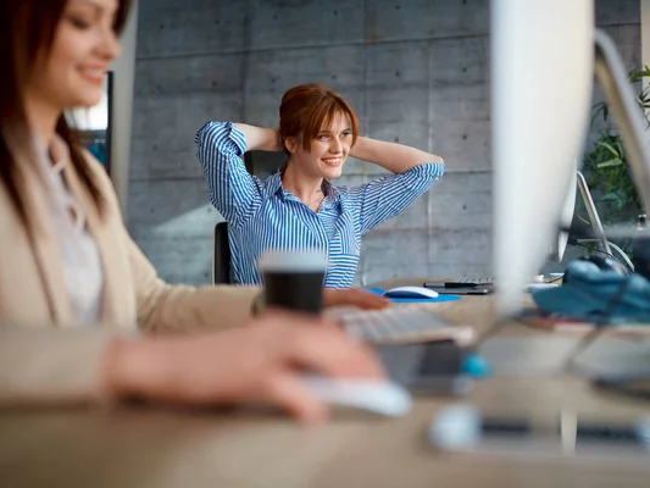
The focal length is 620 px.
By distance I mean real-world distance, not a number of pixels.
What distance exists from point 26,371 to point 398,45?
4.92 meters

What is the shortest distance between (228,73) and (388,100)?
1.42 metres

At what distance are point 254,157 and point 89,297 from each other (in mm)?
1819

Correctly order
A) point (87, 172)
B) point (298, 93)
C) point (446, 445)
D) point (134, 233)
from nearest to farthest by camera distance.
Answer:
point (446, 445)
point (87, 172)
point (298, 93)
point (134, 233)

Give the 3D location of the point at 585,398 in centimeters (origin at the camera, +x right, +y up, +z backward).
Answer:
(22, -13, -52)

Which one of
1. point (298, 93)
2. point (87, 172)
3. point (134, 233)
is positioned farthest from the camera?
point (134, 233)

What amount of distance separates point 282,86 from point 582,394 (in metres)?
4.95

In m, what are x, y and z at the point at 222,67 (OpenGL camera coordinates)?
(-0.88, 1.52, -5.38)

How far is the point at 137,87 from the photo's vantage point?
5.56m

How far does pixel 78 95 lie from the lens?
840mm

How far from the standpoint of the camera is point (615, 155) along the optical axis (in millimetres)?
3922

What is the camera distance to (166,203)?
5412mm

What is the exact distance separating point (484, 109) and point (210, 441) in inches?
189

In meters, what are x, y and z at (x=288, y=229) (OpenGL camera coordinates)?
(-0.13, 0.05, -2.26)

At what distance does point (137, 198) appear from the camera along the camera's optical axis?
217 inches

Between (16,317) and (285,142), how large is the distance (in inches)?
73.3

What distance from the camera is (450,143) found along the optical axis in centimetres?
488

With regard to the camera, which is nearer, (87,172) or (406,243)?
(87,172)

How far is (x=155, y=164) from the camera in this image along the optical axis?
18.0ft

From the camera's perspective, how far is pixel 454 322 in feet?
3.26

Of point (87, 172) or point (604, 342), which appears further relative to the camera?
point (87, 172)

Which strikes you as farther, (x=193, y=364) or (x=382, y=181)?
(x=382, y=181)

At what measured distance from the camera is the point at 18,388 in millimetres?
448
